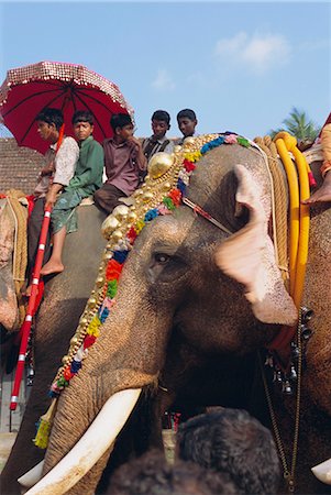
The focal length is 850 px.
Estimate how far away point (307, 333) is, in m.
3.797
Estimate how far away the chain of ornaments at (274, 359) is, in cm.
386.7
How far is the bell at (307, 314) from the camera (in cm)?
381.1
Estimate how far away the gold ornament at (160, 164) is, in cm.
418.4
